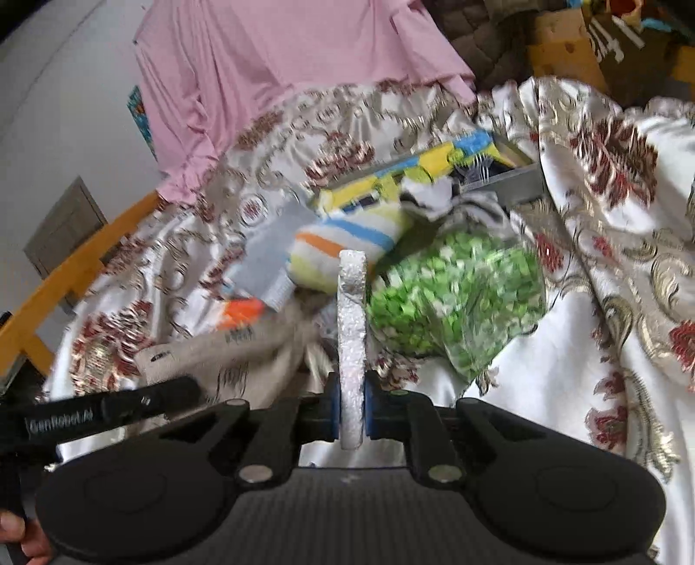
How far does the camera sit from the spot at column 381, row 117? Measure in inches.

Looks like 23.7 inches.

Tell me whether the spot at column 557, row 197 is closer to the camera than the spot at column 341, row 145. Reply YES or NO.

YES

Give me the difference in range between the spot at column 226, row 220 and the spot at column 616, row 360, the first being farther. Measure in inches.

Depth difference is 18.9 inches.

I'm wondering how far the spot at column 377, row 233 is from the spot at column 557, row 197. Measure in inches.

Close to 7.8 inches.

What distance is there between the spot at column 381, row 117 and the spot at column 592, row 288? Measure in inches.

approx 22.8 inches

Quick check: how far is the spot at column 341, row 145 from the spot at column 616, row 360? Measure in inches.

I get 24.8 inches.

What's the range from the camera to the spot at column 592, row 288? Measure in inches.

7.1 inches or so.

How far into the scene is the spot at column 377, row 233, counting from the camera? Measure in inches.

Looks like 9.4 inches.

